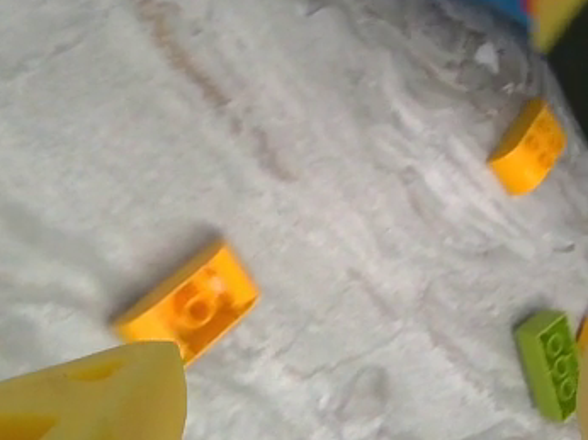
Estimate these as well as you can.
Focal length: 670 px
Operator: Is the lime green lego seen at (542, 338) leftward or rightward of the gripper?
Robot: Right
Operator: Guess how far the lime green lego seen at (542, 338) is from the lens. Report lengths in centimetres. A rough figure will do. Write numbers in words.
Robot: Forty-three centimetres
